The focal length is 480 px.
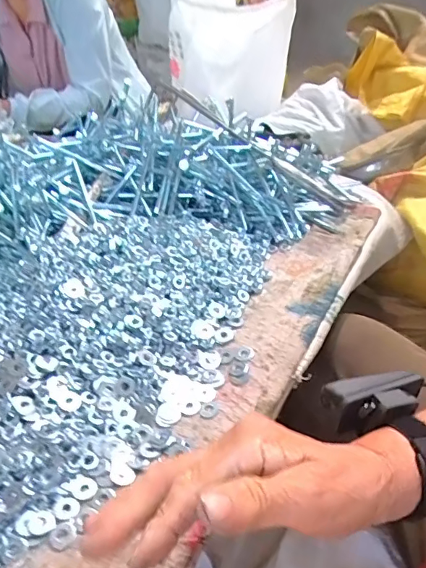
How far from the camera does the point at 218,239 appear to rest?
0.591 m

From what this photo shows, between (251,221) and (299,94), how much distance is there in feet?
2.055

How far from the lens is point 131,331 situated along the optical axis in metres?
0.476

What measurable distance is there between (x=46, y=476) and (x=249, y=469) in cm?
21.6

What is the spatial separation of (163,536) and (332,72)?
108.9 centimetres

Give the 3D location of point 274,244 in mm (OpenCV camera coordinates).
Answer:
(81, -51, 625)

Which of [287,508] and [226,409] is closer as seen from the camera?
[287,508]

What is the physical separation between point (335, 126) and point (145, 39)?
179.7 cm

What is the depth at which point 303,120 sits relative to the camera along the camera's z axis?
3.467 feet

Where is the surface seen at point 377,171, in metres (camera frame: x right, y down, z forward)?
(0.264, -0.180, 0.773)

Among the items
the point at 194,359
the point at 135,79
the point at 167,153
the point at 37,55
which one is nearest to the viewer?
the point at 194,359

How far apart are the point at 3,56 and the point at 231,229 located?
96.0 cm

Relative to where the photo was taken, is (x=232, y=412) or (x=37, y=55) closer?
(x=232, y=412)

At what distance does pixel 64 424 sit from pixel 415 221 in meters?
0.538

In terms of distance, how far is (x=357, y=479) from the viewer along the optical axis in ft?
0.794

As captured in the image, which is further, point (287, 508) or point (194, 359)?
point (194, 359)

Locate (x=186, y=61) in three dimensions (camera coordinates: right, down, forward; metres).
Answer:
(-0.068, -0.596, 1.338)

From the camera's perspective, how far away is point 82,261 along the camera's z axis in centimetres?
52.3

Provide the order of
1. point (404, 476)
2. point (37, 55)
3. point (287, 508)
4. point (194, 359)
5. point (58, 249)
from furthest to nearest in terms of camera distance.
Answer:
point (37, 55) → point (58, 249) → point (194, 359) → point (404, 476) → point (287, 508)

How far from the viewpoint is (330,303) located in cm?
52.0

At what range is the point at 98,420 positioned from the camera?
1.369 ft

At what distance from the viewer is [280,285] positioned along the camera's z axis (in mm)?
560

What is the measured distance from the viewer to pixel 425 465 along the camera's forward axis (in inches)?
10.55
